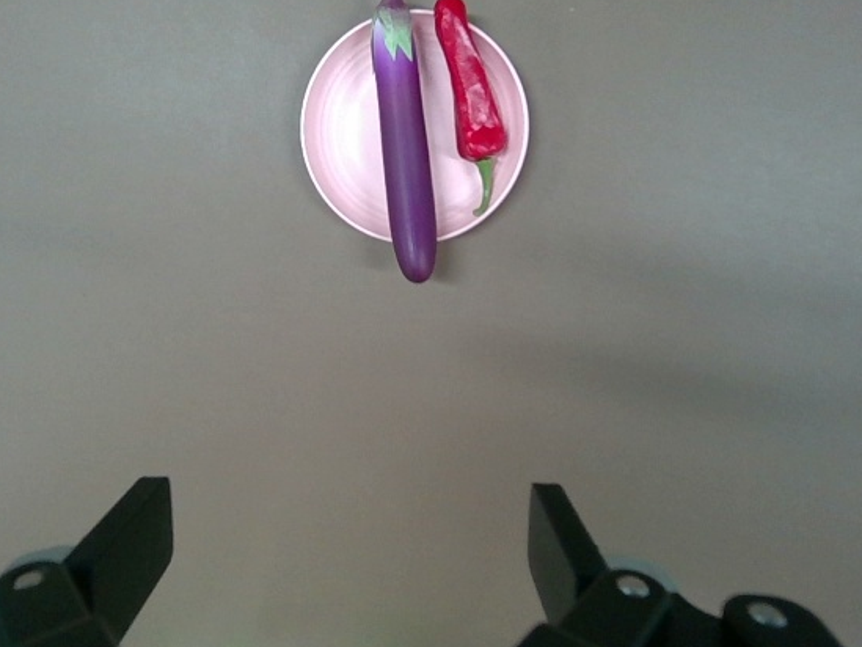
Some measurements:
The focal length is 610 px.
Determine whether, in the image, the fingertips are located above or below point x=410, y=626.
above
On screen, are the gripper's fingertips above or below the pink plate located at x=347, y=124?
below
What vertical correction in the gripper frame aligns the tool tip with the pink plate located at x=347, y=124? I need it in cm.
17.6 cm up
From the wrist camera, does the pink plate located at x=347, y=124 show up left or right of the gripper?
left
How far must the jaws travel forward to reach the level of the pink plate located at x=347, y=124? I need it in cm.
~40.6 cm
